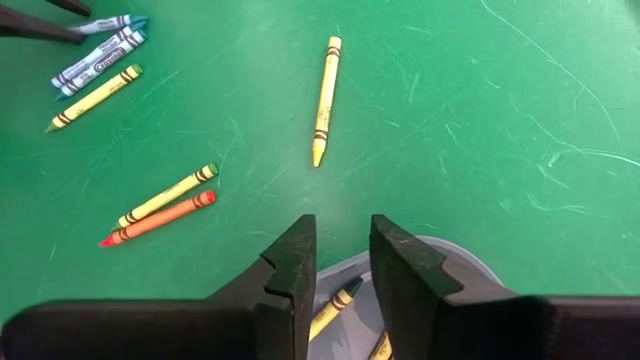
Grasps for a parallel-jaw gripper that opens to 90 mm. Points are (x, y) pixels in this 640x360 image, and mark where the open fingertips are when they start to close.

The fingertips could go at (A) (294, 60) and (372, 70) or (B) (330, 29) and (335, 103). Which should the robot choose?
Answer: A

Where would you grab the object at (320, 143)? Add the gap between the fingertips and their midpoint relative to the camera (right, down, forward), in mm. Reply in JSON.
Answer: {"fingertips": [[302, 109], [352, 90]], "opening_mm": 37, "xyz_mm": [7, -54, 227]}

